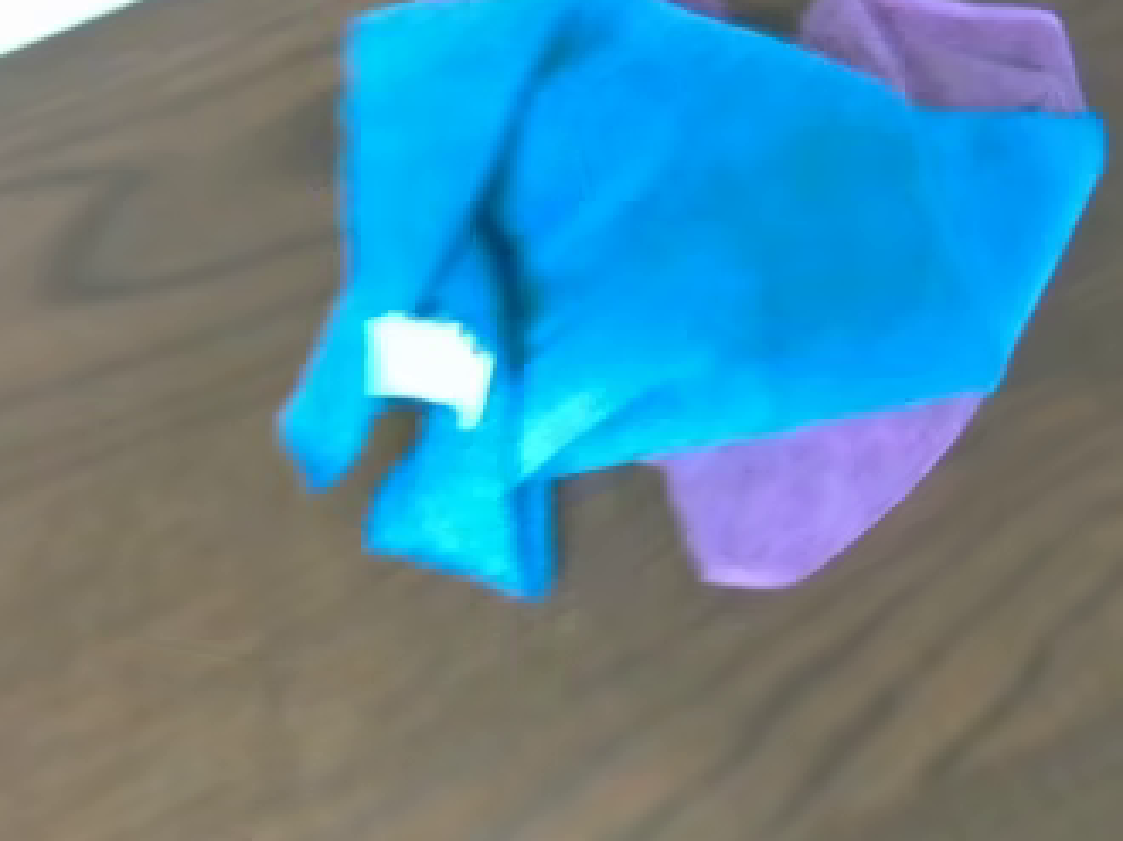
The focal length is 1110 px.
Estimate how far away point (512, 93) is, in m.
0.31
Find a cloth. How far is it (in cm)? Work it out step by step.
Position in the image: (736, 243)
Edges: (348, 225), (947, 397)
Size in the image = √((947 - 348)² + (397 - 225)²) = 623 px
Physical size ≈ 16.4 cm
Distance from the camera = focal length · physical size / size in the image = 1110 · 16.4 / 623 = 29.2 cm
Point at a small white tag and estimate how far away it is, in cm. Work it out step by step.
Position in the image: (433, 369)
Edges: (368, 343), (487, 385)
Size in the image = √((487 - 368)² + (385 - 343)²) = 126 px
Physical size ≈ 3.3 cm
Distance from the camera = focal length · physical size / size in the image = 1110 · 3.3 / 126 = 29.1 cm
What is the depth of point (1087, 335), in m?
0.33
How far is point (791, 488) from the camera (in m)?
0.32
